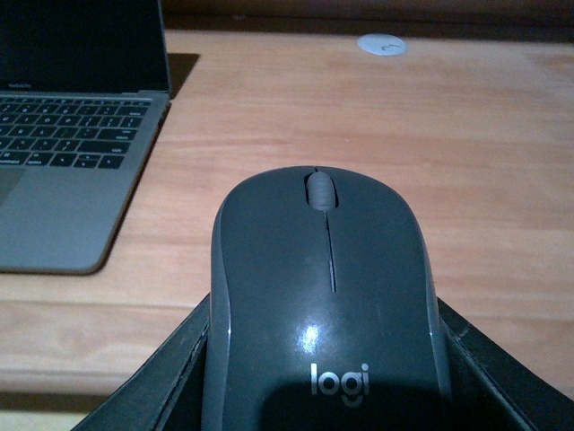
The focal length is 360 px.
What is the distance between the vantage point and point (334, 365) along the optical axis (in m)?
0.068

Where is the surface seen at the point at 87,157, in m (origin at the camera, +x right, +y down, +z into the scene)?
(-0.166, -0.052, 0.294)

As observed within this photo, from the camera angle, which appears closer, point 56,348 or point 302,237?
point 302,237

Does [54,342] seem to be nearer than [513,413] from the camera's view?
No

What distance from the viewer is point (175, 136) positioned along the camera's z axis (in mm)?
341

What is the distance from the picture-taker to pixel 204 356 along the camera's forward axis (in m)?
0.075

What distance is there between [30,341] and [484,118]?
1.418 ft

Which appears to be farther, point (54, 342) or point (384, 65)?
point (384, 65)

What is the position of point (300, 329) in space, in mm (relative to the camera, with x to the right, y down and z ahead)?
(3, 22, 72)

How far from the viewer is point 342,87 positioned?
417mm

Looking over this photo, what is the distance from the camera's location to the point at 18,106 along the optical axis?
0.347m

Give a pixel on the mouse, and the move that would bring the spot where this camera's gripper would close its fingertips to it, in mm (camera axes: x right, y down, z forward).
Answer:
(327, 297), offset (1, -6, -25)

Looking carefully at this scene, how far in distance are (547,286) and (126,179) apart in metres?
0.308

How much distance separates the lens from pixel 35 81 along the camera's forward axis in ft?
1.158

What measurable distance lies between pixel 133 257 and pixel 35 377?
3.29 inches

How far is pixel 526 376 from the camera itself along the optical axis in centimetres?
6.6

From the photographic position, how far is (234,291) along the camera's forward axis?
78 millimetres

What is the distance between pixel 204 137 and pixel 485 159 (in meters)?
0.262
